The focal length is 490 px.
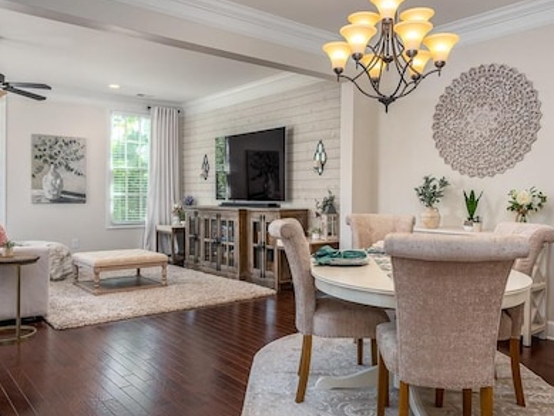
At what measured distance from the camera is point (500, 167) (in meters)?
4.23

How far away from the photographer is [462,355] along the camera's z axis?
1.97 meters

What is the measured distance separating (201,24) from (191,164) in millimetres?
4552

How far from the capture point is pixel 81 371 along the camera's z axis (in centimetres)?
317

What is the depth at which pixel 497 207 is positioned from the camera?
4.26 metres

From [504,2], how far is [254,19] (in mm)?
2099

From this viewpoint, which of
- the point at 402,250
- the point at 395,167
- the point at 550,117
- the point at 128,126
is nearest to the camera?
the point at 402,250

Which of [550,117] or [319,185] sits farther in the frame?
[319,185]

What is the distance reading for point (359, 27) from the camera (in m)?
2.69

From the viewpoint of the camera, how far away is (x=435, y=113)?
186 inches

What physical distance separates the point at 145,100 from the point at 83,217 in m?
2.17

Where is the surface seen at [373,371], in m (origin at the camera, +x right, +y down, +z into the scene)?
(0.58, 0.98, 2.93)

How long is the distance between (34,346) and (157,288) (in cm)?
212

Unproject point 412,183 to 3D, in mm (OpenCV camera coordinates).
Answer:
(1382, -255, 4933)

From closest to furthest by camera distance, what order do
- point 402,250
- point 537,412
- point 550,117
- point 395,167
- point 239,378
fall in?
point 402,250
point 537,412
point 239,378
point 550,117
point 395,167

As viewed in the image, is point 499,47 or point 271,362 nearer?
point 271,362

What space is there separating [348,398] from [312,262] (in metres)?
0.79

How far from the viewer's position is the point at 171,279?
631 centimetres

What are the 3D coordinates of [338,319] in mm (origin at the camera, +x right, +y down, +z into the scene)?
(331, 601, 2618)

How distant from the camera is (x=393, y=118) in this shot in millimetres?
5138

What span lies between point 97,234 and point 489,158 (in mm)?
5969

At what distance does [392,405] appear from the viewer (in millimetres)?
2664

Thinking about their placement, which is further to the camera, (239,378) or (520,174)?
(520,174)
